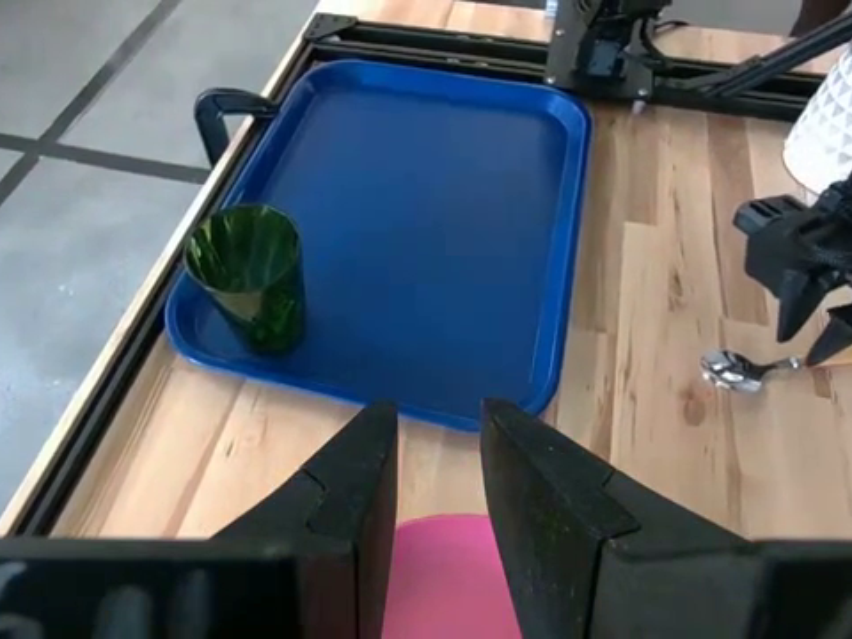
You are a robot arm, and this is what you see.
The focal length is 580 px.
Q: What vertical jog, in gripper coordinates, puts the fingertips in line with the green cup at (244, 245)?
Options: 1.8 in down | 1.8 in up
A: 1.8 in down
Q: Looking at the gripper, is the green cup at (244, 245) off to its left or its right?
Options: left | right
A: left
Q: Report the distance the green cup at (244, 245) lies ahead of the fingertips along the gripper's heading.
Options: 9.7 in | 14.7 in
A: 14.7 in
